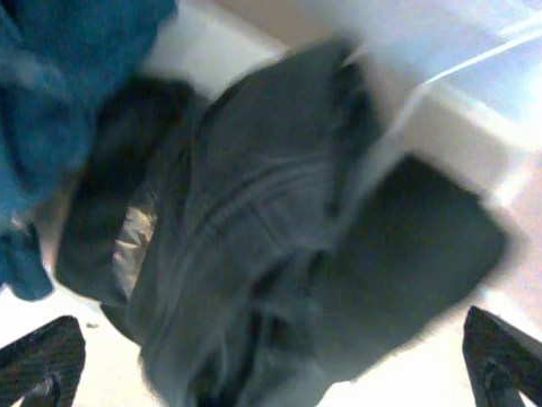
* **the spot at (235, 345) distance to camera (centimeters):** 10.2
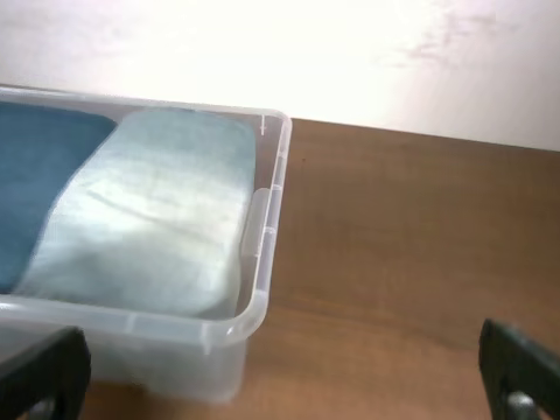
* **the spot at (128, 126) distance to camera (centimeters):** 33.8
